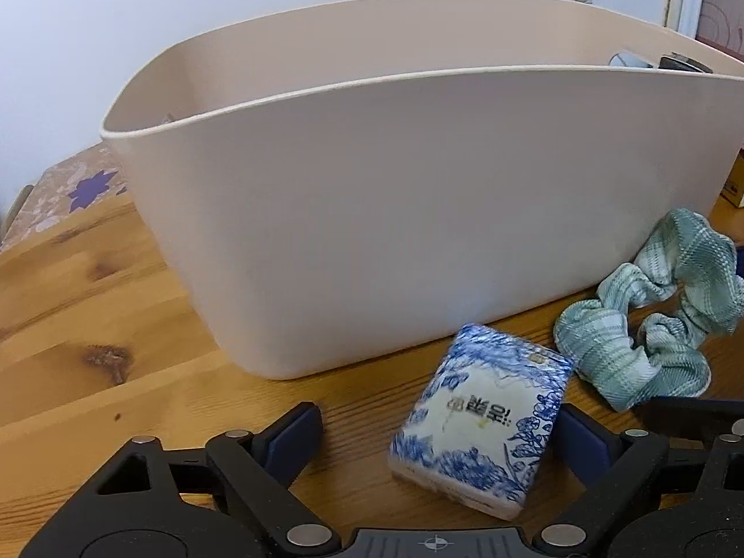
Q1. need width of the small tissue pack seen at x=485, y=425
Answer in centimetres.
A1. 4.6 cm

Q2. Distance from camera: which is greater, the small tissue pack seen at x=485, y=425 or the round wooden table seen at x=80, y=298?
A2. The round wooden table

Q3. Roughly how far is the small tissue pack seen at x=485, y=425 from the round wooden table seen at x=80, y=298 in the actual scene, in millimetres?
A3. 258 mm

